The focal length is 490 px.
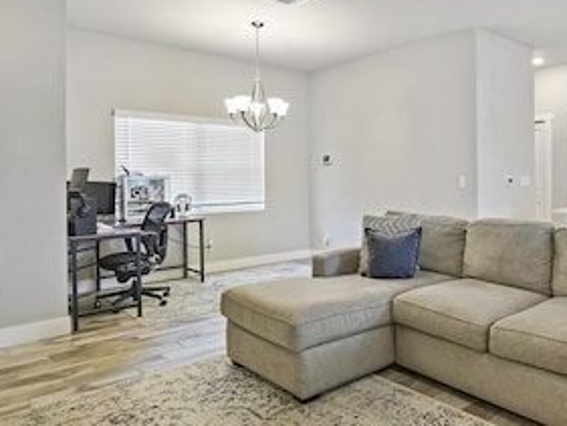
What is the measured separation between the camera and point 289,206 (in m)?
7.38

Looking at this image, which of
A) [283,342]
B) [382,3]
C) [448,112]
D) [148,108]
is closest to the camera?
[283,342]

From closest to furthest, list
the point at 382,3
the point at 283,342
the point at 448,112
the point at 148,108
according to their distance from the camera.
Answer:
the point at 283,342
the point at 382,3
the point at 448,112
the point at 148,108

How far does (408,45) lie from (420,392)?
412cm

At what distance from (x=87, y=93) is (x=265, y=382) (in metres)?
4.09

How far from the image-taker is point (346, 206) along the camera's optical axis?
6.72 meters

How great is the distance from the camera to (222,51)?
253 inches

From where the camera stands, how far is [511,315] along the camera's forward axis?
94.7 inches

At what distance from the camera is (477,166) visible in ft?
15.4

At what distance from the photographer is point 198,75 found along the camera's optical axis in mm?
6589

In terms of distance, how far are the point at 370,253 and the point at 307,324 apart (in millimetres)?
891

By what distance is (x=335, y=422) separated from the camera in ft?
8.29

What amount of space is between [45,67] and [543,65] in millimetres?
5703

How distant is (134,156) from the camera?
623 centimetres

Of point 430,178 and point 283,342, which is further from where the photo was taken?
point 430,178

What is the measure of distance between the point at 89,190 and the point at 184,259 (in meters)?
1.58

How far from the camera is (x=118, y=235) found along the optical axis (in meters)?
4.94

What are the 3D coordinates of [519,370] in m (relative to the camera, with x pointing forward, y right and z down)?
(2.25, 1.19, 0.80)

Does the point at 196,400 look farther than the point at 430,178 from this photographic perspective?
No

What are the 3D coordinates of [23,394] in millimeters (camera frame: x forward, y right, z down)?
(3407, -1374, 1018)

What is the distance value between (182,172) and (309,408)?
432 cm

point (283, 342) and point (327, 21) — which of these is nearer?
point (283, 342)

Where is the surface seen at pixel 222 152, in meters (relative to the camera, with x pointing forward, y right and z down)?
(6.82, -0.66, -0.82)
